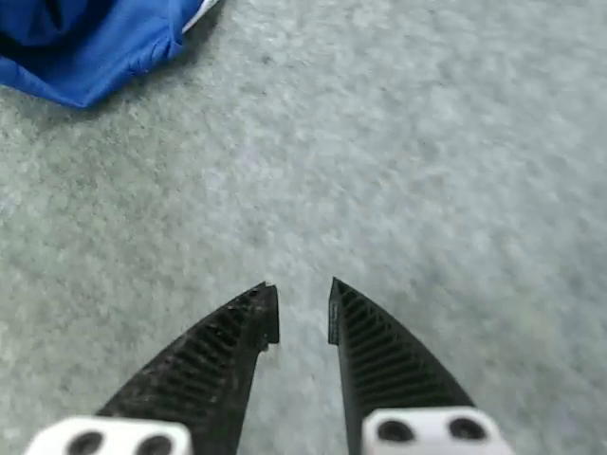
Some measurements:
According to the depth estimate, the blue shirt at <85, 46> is 0.182 m from the camera.
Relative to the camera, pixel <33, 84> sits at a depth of 0.176 m.
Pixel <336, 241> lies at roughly 0.176 m from the camera.
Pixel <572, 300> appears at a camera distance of 0.173 m.
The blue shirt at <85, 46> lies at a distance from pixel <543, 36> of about 0.185 m.
